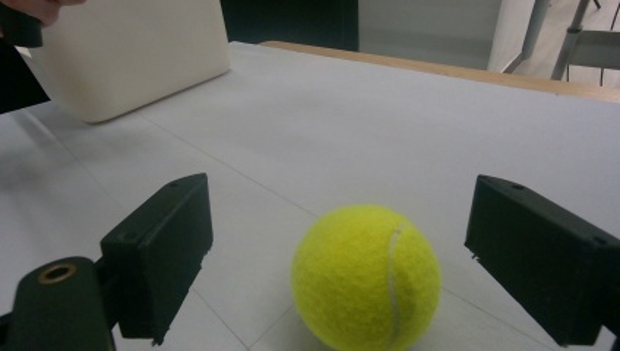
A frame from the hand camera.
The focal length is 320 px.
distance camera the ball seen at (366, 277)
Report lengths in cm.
Approximately 11.9 centimetres.
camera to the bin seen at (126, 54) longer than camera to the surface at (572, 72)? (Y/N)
N.
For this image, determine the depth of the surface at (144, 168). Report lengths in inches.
Approximately 12.1 inches.
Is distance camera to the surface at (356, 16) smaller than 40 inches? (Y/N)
N.
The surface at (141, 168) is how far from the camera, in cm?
Approximately 30.9 centimetres.
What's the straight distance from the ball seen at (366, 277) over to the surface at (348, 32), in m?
Approximately 1.799 metres.
